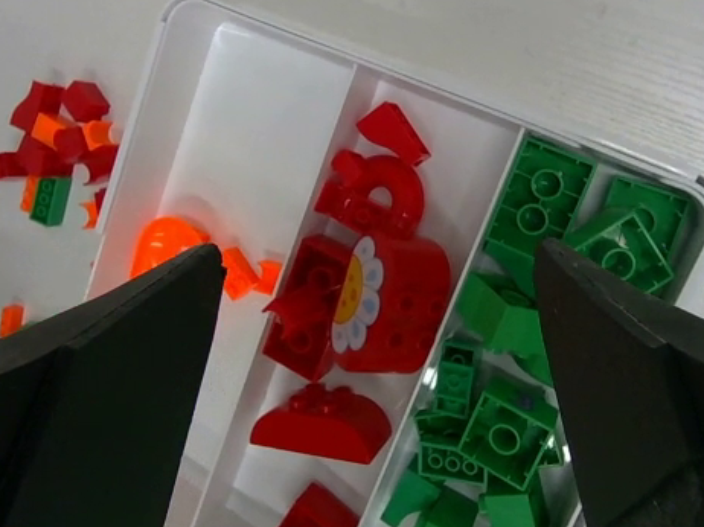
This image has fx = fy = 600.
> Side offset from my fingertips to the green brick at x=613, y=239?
Right 0.089 m
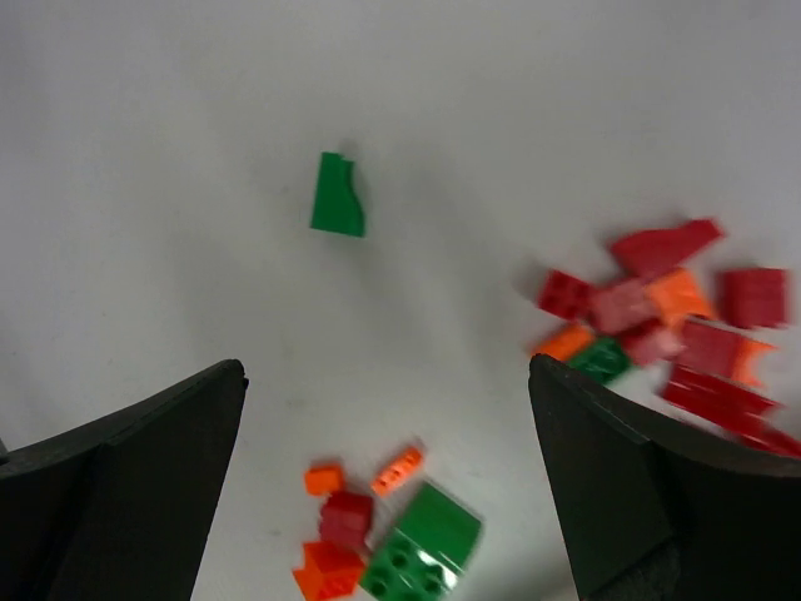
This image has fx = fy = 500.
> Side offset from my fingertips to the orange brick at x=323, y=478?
Left 0.030 m
